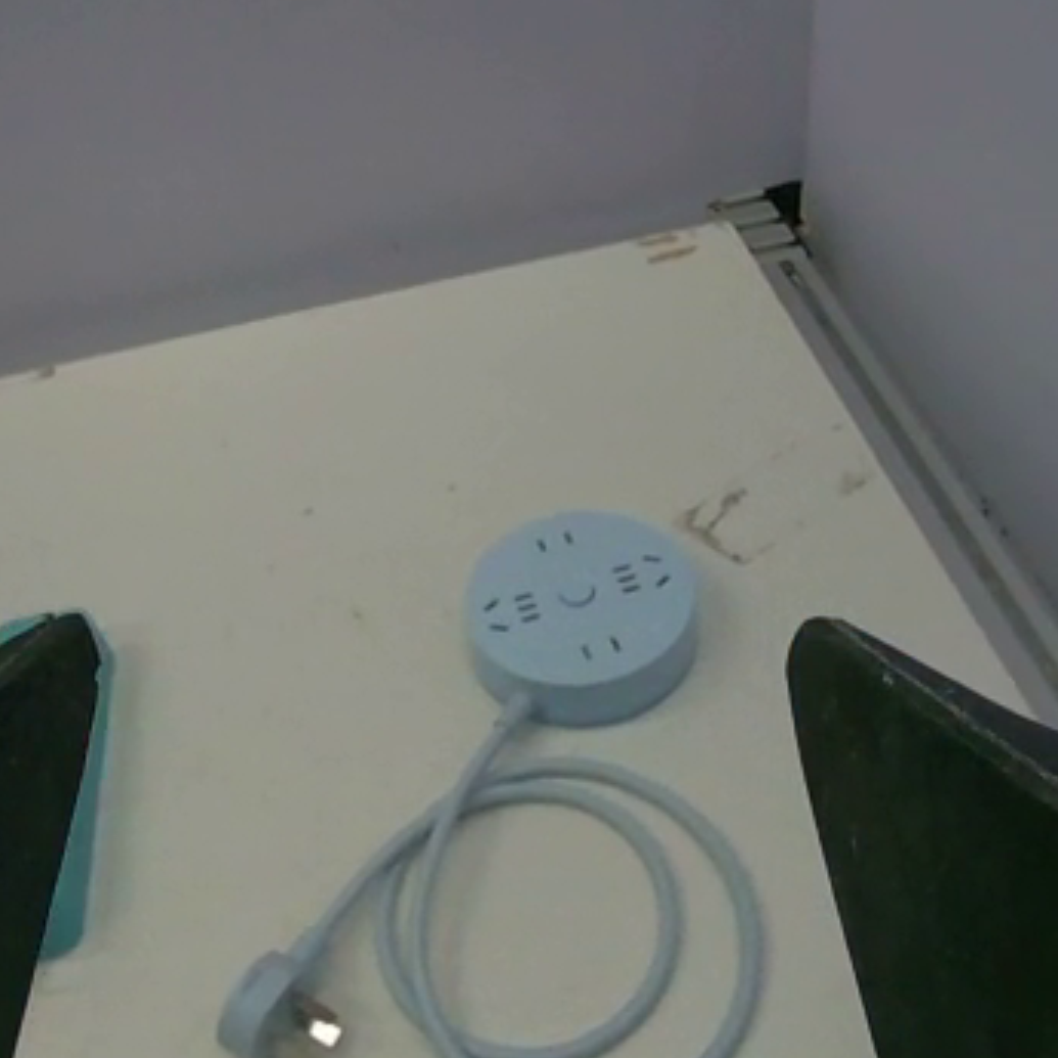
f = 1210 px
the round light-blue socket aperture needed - 10 centimetres.
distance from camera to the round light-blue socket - 52 centimetres.
